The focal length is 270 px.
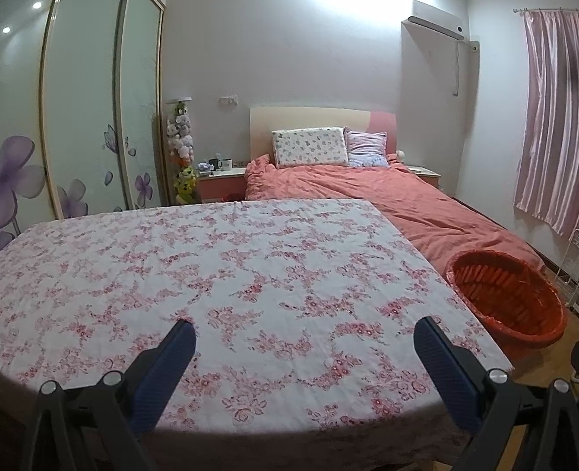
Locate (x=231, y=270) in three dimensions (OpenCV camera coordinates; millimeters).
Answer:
(-90, 53, 404)

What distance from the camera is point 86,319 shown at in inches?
11.10

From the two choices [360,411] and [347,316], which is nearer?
[360,411]

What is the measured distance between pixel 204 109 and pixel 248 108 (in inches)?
16.72

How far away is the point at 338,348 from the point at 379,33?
301.0 cm

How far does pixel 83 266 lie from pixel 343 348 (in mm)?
485

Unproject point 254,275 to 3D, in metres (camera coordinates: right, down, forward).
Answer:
(-0.052, 0.059, 0.391)

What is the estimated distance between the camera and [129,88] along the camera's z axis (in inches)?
57.90

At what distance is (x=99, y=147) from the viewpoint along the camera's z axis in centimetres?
124.3

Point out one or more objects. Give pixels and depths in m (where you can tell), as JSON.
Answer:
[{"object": "floral tablecloth", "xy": [221, 279], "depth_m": 0.381}, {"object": "wardrobe", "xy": [92, 110]}]

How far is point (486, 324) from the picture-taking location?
11.26 inches

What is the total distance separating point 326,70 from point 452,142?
1.753 metres

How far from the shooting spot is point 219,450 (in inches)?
6.87

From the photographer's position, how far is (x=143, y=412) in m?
0.062

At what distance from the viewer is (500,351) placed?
0.228 metres

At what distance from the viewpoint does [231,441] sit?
0.569 ft

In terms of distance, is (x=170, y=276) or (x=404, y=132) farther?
(x=404, y=132)

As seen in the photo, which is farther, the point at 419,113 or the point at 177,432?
the point at 419,113
